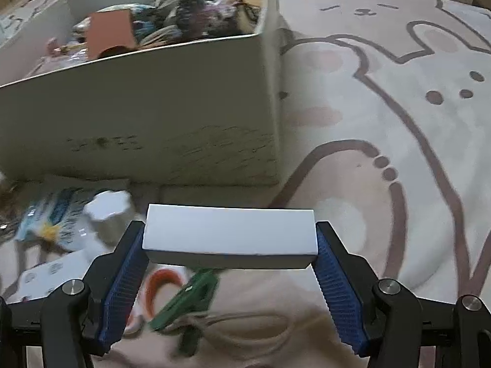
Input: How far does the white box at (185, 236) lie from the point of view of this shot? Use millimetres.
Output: 103 millimetres.
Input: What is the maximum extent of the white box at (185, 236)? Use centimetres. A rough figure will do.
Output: 6 centimetres.
